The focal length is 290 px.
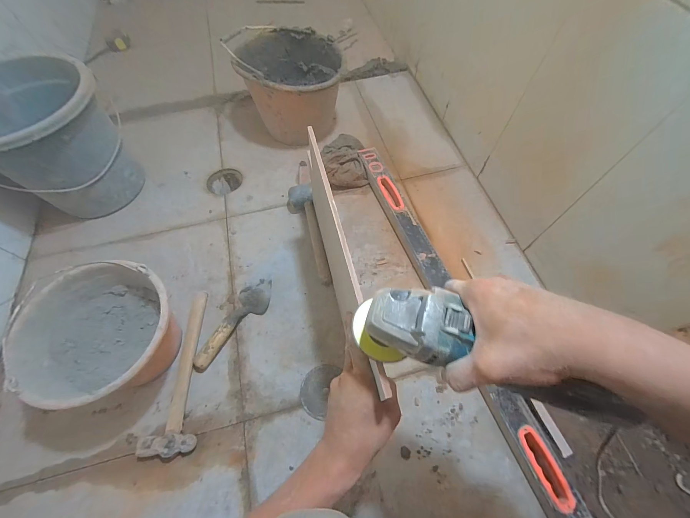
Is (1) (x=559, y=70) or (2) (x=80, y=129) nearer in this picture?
(1) (x=559, y=70)

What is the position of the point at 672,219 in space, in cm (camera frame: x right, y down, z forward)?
(46.5, -5.6, 41.6)

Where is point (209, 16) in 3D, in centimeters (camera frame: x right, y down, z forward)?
(-61.9, -110.7, 134.2)

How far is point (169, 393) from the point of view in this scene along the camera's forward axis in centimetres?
59.6

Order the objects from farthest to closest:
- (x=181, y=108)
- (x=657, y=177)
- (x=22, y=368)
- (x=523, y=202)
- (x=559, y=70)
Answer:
(x=181, y=108)
(x=523, y=202)
(x=559, y=70)
(x=22, y=368)
(x=657, y=177)

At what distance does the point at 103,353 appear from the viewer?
0.578 meters

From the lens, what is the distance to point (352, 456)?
31.9 centimetres

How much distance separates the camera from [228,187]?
919mm

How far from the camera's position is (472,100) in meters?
0.792

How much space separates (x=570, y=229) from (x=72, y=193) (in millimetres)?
1122

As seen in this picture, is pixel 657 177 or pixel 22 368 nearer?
pixel 657 177

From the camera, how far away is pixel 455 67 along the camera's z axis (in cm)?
83.0

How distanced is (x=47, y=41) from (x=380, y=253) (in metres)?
1.356

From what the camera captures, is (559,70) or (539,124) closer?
(559,70)

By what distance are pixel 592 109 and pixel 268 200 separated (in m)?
0.728

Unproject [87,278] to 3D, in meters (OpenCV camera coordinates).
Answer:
(-0.493, 0.036, 0.563)

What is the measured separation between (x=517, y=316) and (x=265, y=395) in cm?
51.8

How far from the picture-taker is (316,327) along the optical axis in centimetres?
65.3

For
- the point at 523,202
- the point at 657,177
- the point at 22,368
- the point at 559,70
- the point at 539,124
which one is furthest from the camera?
the point at 523,202

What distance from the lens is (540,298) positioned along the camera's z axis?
0.236 metres

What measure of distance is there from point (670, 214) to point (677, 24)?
24.4cm

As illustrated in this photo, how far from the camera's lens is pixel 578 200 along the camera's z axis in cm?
56.2

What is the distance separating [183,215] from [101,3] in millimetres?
1354
